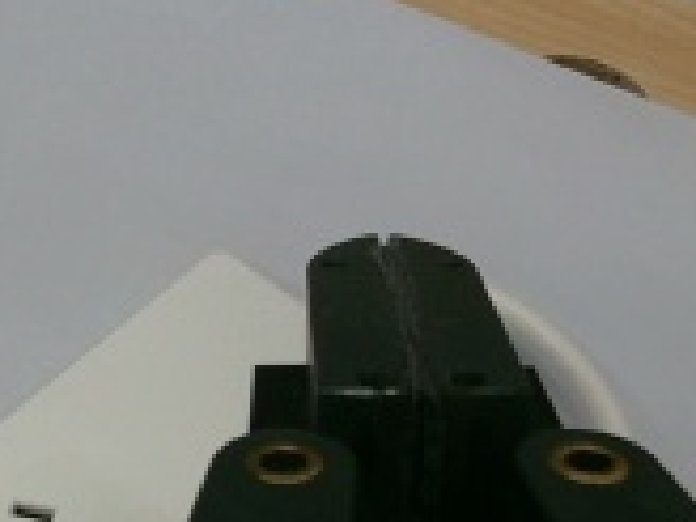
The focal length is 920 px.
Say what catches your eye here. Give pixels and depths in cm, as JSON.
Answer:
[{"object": "power strip", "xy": [44, 511], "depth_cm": 16.4}]

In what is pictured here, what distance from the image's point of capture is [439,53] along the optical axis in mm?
299

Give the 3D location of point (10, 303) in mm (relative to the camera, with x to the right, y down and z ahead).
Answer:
(-83, 10, 222)

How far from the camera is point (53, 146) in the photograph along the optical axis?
0.849 ft

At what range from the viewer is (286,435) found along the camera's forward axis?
0.077 metres

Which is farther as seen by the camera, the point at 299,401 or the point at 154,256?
the point at 154,256

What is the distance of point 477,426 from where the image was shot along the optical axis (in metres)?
0.080

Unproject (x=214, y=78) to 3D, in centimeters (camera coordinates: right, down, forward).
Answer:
(-4.2, -5.6, 28.3)

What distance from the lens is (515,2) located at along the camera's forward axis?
1.172 feet

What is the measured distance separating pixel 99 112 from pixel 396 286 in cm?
19.2

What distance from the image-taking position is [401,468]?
80 mm

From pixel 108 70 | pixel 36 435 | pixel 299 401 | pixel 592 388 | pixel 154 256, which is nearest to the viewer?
pixel 299 401

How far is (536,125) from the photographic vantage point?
0.918 ft

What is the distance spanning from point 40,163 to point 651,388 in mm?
171

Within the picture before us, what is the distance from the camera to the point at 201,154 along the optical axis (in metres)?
0.261

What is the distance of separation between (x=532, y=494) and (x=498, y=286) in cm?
17.1

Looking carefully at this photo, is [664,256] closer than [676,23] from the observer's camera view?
Yes

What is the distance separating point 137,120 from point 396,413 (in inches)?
8.16
